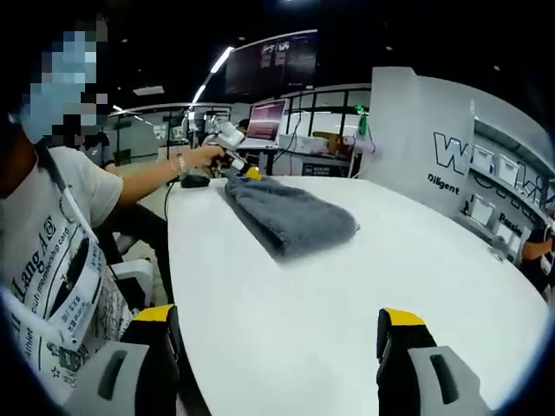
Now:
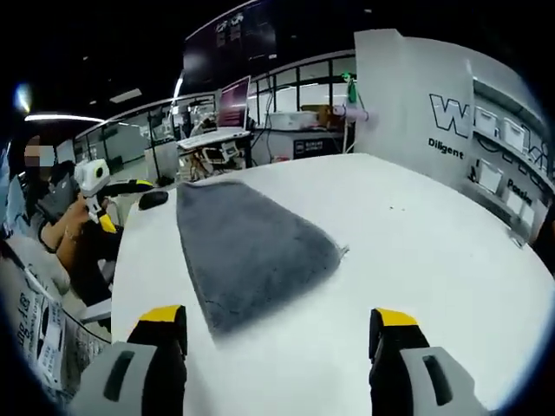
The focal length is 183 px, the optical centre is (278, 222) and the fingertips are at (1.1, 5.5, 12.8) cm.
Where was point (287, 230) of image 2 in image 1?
[321, 207]
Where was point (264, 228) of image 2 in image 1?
[304, 205]
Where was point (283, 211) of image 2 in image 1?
[315, 197]
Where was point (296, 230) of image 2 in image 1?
[327, 208]
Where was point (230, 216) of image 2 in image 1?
[276, 195]
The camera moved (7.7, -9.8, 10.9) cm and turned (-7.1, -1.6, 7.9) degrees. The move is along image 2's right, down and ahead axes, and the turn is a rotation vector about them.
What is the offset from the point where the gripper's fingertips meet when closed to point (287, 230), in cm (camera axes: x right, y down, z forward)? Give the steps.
Match in image 1: (321, 207)
Lens distortion: small
Corrected for the turn = (321, 207) rotated by (7.1, 1.6, -7.9) degrees = (323, 177)
Parallax in y = 177 − 230 = -53 px
Pixels from centre = 177 − 222 = -45 px
Depth = (focal length × move down − pixels from centre × move ahead) / parallax = (183 × (-9.8) − (-45) × 10.9) / (-53) = (-1793.4 − (-490.5)) / (-53) = -1302.9 / (-53) = 24.6 cm
Right of the camera = (x − centre x) × depth / focal length = (287 − 278) × 24.6 / 183 = 1.2 cm
Down from the camera = (y − centre y) × depth / focal length = (230 − 222) × 24.6 / 183 = 1.1 cm
Offset = (right, down, depth) − fingertips = (1.2, 1.1, 24.6) − (1.1, 5.5, 12.8) = (0.1, -4.4, 11.8) cm
Would the fingertips close on that exact spot? no
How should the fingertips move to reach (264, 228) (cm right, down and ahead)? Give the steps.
Match in image 1: (304, 205)
Lens distortion: small
Corrected for the turn = (304, 205) rotated by (7.1, 1.6, -7.9) degrees = (306, 178)
Parallax in y = 178 − 228 = -50 px
Pixels from centre = 178 − 222 = -44 px
Depth = (focal length × move down − pixels from centre × move ahead) / parallax = (183 × (-9.8) − (-44) × 10.9) / (-50) = (-1793.4 − (-479.6)) / (-50) = -1313.8 / (-50) = 26.3 cm
Right of the camera = (x − centre x) × depth / focal length = (264 − 278) × 26.3 / 183 = -2.0 cm
Down from the camera = (y − centre y) × depth / focal length = (228 − 222) × 26.3 / 183 = 0.9 cm
Offset = (right, down, depth) − fingertips = (-2.0, 0.9, 26.3) − (1.1, 5.5, 12.8) = (-3.1, -4.6, 13.5) cm
Would the fingertips close on that exact spot? no
